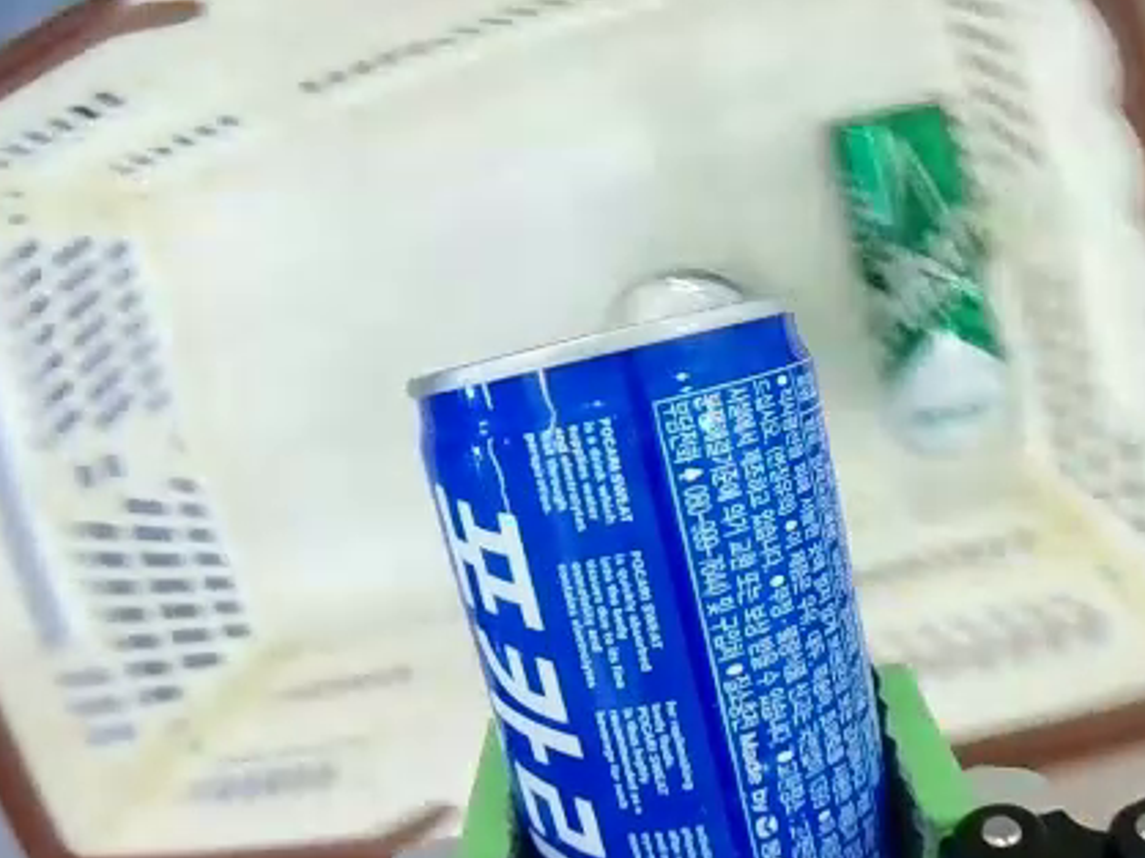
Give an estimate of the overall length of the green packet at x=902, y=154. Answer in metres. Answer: 0.126 m
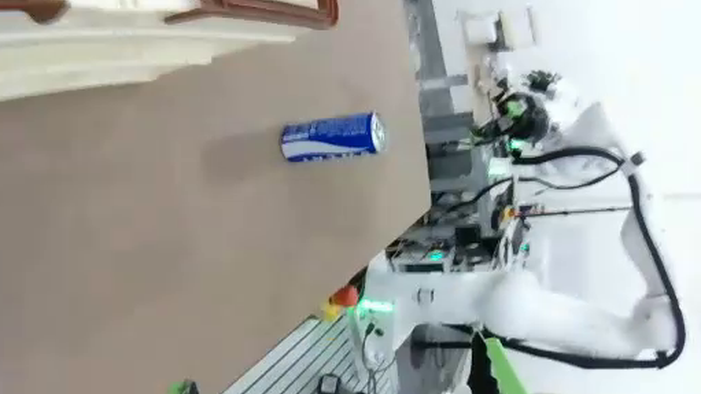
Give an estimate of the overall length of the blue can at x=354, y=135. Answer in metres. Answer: 0.133 m
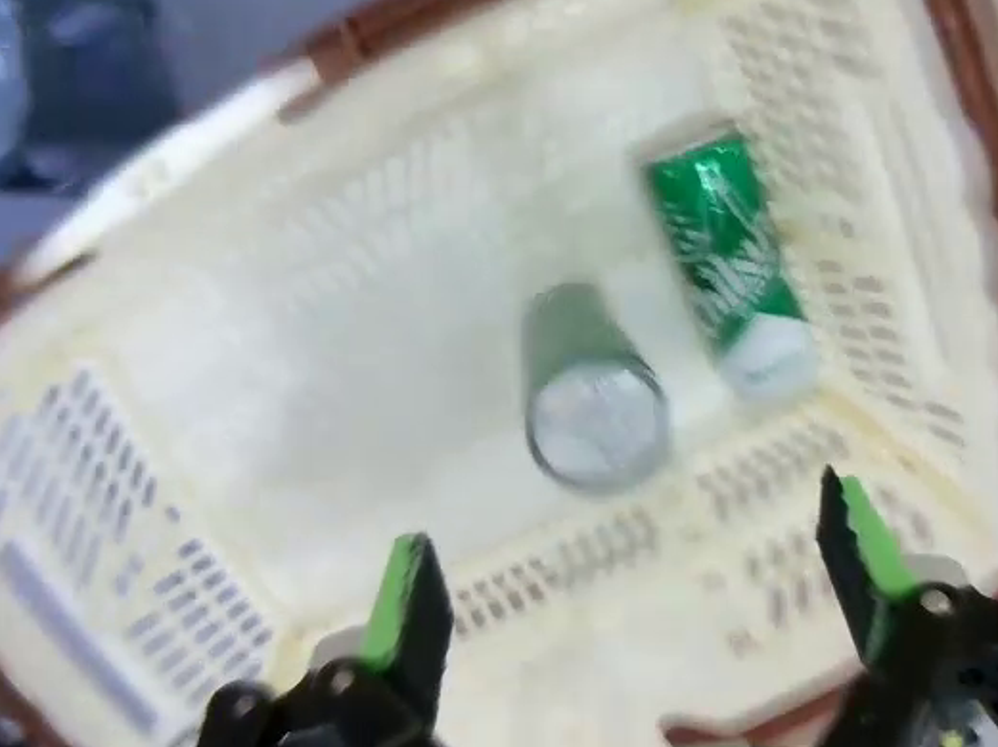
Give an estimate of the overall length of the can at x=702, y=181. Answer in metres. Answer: 0.140 m
